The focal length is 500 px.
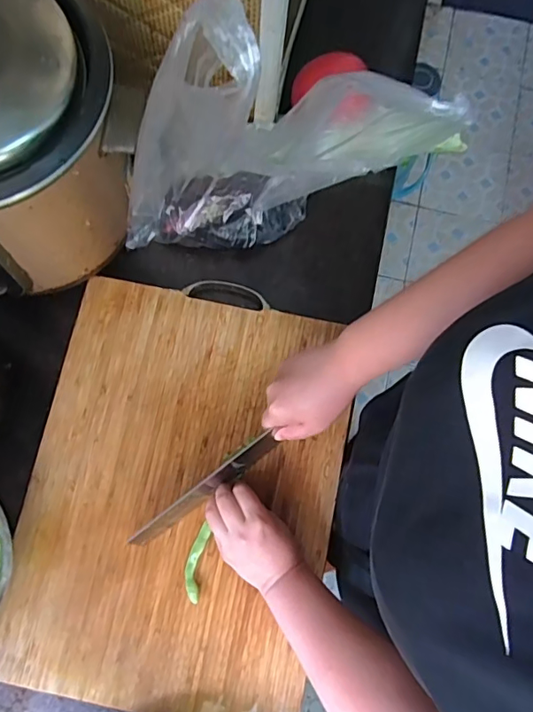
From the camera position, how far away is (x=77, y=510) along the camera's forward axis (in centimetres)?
50.9

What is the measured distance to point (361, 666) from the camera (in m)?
0.356

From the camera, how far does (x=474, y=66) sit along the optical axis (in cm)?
172.9

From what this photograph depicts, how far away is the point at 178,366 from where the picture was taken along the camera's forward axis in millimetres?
561

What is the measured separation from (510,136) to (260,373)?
58.98 inches

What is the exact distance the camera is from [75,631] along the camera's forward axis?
473 millimetres

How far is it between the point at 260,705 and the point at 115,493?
0.860ft

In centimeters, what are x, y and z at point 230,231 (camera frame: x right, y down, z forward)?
(-4.5, -14.1, 60.0)

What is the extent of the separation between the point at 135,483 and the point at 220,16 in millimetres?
414

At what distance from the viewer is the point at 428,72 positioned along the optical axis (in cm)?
118.0

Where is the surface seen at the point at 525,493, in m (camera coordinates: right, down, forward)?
(0.120, 0.066, 0.232)

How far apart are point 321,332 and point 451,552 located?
0.366 meters

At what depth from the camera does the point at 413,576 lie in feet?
0.823

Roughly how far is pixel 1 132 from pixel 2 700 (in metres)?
0.546

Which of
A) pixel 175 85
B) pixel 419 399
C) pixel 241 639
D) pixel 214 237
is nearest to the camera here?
pixel 419 399

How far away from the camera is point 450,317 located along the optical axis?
397 mm

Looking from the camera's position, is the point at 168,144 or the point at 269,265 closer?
the point at 168,144

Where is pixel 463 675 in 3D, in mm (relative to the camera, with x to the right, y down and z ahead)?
(89, 147, 217)

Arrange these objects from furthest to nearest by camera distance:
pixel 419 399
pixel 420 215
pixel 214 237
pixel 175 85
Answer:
1. pixel 420 215
2. pixel 214 237
3. pixel 175 85
4. pixel 419 399

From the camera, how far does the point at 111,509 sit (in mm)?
511

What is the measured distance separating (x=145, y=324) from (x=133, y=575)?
27.7 centimetres

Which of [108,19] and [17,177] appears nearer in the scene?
[17,177]

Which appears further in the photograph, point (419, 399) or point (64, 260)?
point (64, 260)
